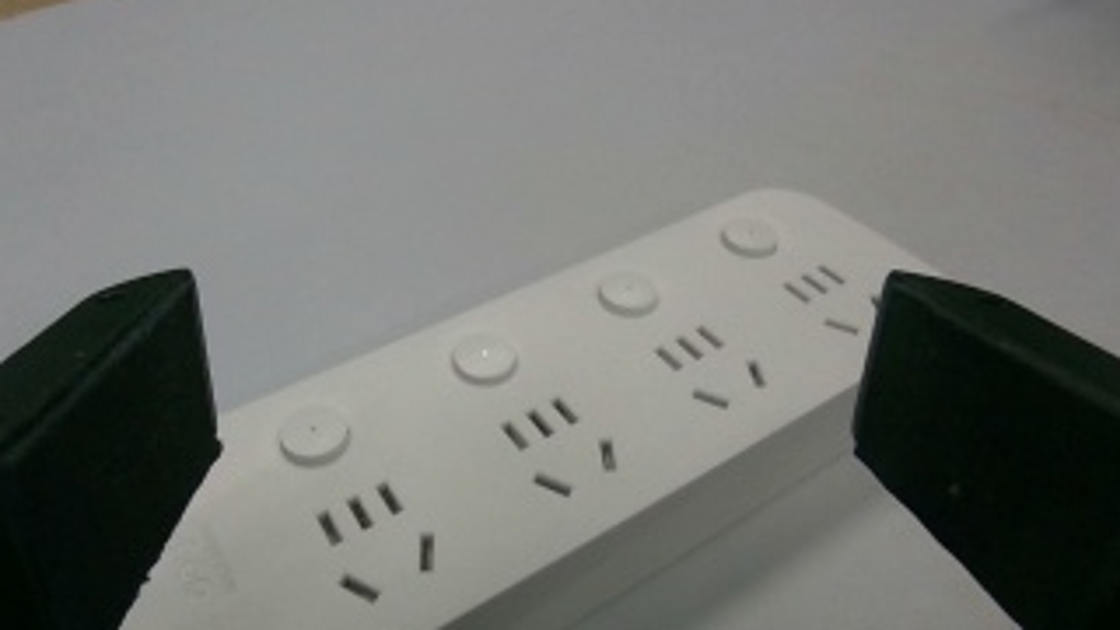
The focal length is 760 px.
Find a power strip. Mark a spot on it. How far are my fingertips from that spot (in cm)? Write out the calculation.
Where the fingertips would meet: at (547, 357), depth ≈ 11.2 cm
Power strip: at (449, 491), depth ≈ 15.1 cm
Ahead = object depth − fingertip depth = 15.1 − 11.2 = 3.9 cm
Right of the fingertips ≈ -1.6 cm
Down from the fingertips ≈ 2.7 cm
Total distance = √(ahead² + right² + down²) = √(3.9² + (-1.6)² + 2.7²) = 5.0 cm
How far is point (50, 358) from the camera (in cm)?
7.7
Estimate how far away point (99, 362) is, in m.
0.078
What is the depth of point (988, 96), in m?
0.323
